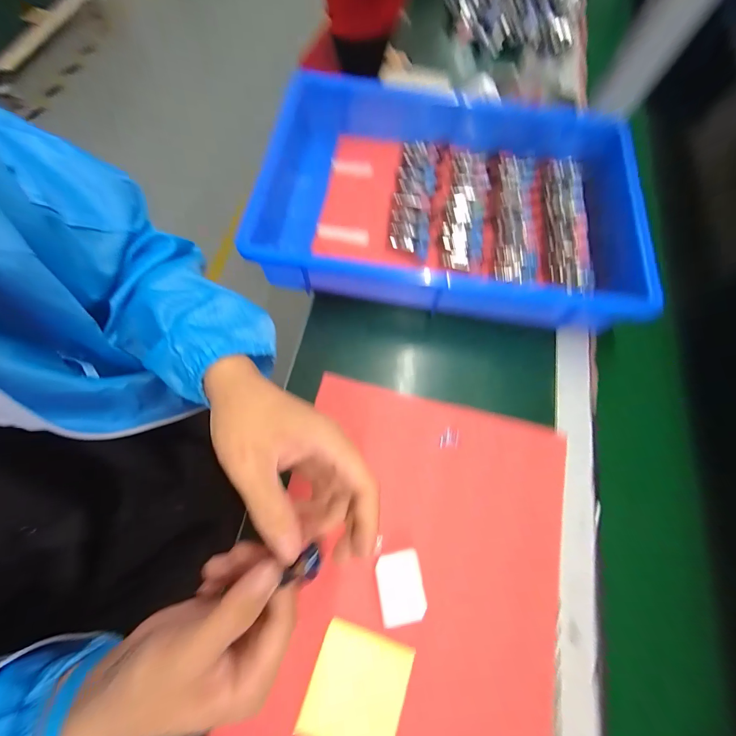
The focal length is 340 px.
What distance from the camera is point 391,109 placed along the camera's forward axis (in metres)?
0.455

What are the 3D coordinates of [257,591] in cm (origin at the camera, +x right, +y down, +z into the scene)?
(-6.4, 12.8, 19.3)

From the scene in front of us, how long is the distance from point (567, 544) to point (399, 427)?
207 millimetres

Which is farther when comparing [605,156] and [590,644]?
[605,156]

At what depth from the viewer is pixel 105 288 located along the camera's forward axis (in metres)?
0.273

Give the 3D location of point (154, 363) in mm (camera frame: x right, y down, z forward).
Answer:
(-166, -4, 262)

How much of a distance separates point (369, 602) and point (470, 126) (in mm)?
573

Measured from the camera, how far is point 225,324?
263 millimetres

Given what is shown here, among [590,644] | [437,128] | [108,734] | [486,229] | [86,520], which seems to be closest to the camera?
[108,734]

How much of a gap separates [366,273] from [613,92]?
384mm

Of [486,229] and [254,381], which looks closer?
[254,381]

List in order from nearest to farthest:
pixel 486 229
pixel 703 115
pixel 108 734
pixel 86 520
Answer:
pixel 108 734, pixel 86 520, pixel 486 229, pixel 703 115

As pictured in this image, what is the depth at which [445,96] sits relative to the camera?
1.445 ft

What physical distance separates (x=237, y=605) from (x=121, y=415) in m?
0.180

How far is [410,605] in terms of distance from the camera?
28.6 centimetres

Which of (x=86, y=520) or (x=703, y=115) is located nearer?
(x=86, y=520)

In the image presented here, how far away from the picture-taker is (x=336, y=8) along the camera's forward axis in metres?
0.911

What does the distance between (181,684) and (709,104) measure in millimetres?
1543

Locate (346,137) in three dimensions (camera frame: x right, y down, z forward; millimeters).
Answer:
(-30, -325, 474)

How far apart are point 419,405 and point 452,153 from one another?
35.9 cm

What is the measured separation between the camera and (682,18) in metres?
0.341

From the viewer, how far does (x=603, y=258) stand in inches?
15.49

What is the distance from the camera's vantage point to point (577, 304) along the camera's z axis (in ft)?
1.164
